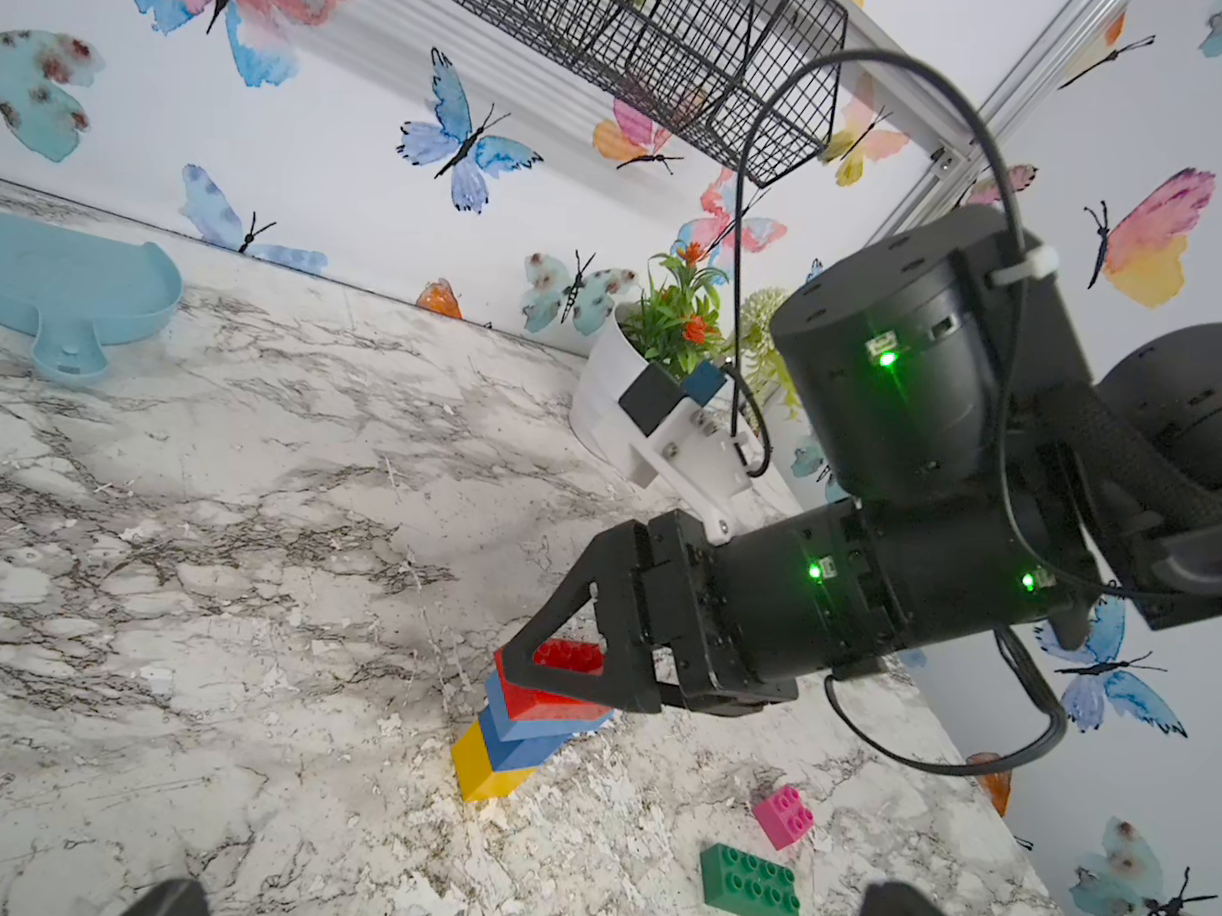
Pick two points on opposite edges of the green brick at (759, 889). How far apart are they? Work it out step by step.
Actual size ≈ 7.0 cm
Edges: (701, 869), (799, 903)
Size in pixels = √((799 − 701)² + (903 − 869)²) = 104 px
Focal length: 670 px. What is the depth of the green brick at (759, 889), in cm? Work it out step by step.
Depth = focal length × actual size ÷ size in pixels = 670 × 7.0 ÷ 104 = 45.1 cm
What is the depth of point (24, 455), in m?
0.387
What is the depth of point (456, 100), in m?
0.623
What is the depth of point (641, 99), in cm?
59.6
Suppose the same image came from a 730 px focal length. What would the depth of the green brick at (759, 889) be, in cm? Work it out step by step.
Depth = focal length × actual size ÷ size in pixels = 730 × 7.0 ÷ 104 = 49.1 cm
